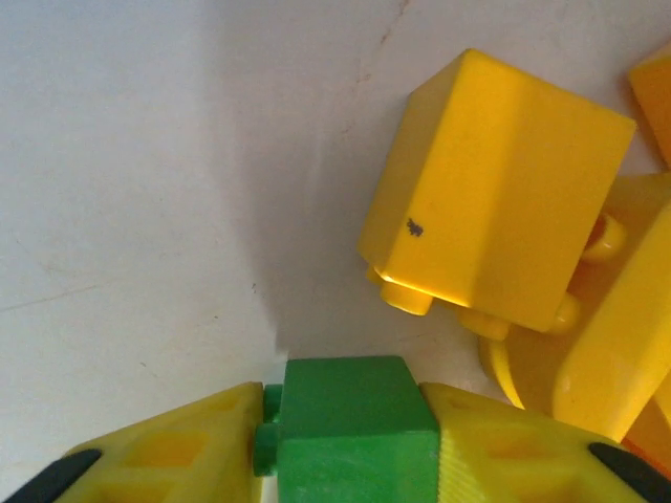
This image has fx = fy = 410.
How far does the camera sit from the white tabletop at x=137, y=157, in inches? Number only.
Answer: 3.5
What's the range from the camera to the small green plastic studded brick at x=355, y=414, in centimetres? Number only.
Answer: 7.7
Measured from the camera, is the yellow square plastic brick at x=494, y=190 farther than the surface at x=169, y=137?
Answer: no
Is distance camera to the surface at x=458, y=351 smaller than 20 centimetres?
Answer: yes
